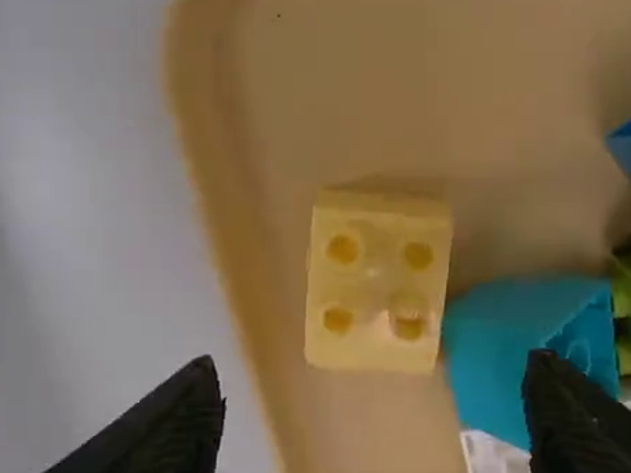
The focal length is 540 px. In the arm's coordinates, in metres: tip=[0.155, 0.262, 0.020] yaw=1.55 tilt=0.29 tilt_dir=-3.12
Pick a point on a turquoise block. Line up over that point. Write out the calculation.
Turquoise block: at (508, 319)
Where the gripper would land: (376, 311)
Gap right in the picture ≈ 0.031 m
Gap up in the picture ≈ -0.003 m
Picture right, in the arm's axes = (cos(yaw), sin(yaw)) = (cos(1.55), sin(1.55)) = (0.021, 1.000)
Picture up, in the arm's axes = (-sin(yaw), cos(yaw)) = (-1.000, 0.021)
Move = gap right × picture right + gap up × picture up = 0.031 × (0.021, 1.000) + (-0.003) × (-1.000, 0.021) = (0.004, 0.031) m
Goal = tip + move = (0.155, 0.262) + (0.004, 0.031) = (0.159, 0.293) m
Distance to move = √(0.004² + 0.031²) = 0.031 m
Lined up before the move (within 0.02 m)? 0.031 ≥ 0.02, so no
